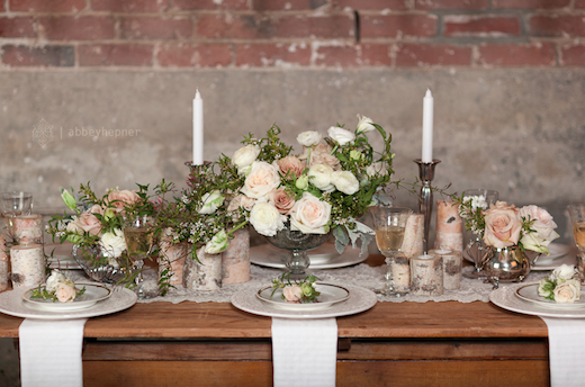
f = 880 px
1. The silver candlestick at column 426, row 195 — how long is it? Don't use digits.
twenty centimetres
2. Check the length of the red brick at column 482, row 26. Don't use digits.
twenty-two centimetres
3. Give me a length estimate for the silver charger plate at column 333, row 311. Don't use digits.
twenty-seven centimetres
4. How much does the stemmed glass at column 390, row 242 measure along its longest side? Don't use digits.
eighteen centimetres
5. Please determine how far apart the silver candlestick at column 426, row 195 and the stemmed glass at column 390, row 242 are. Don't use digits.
twenty-seven centimetres
